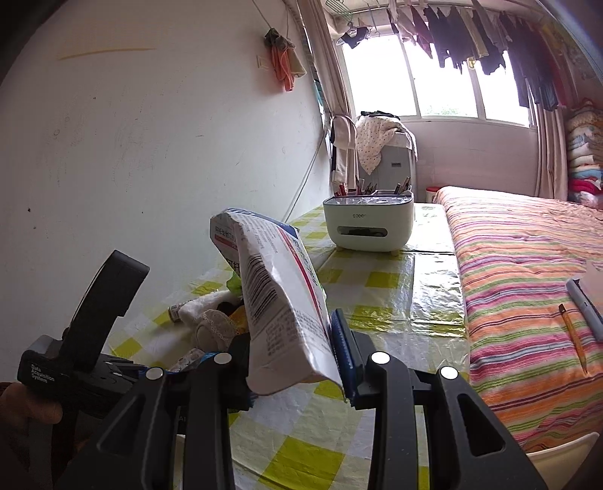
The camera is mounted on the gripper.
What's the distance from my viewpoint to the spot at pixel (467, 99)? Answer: ~159.6 centimetres
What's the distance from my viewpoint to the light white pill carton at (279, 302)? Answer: ~8.0 centimetres
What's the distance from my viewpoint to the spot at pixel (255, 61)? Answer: ~85.6 centimetres
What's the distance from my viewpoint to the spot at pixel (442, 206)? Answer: ~80.5 centimetres
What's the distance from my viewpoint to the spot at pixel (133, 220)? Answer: ~54.4 centimetres
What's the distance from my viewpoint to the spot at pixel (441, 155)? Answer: ~200.5 centimetres
